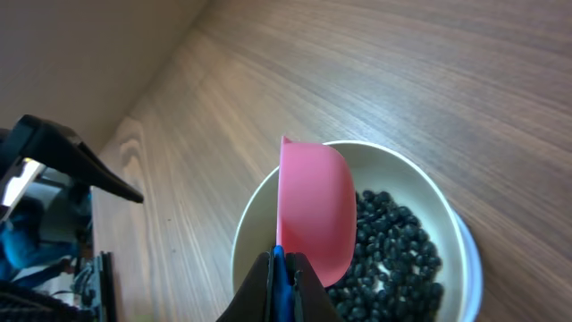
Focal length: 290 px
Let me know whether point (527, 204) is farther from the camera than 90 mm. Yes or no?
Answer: yes
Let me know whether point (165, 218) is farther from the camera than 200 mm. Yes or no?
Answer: yes
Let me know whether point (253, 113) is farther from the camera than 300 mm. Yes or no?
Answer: yes
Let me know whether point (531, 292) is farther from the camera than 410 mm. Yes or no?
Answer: no
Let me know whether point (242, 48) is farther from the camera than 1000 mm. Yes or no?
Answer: no
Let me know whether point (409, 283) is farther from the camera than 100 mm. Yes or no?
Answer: yes
